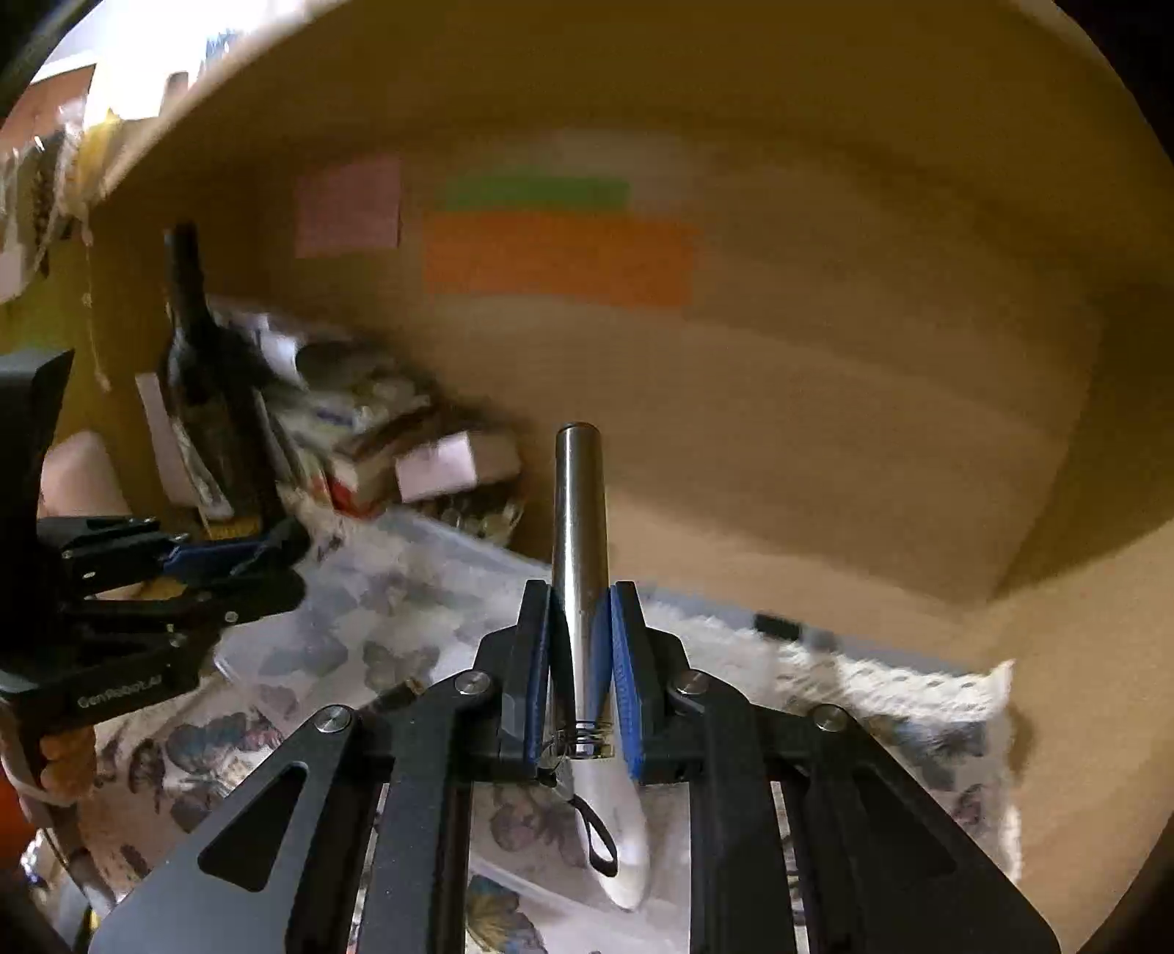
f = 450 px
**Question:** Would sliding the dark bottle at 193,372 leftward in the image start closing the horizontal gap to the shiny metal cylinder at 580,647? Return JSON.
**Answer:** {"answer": "no"}

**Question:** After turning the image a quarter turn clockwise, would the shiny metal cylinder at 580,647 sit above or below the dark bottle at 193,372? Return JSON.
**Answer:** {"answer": "below"}

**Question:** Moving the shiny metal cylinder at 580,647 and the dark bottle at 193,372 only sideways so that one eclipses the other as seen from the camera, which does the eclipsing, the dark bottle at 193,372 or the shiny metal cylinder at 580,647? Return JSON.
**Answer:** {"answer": "the shiny metal cylinder"}

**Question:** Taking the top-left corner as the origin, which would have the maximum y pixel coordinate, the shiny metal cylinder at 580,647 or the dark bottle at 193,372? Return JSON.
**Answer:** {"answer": "the shiny metal cylinder"}

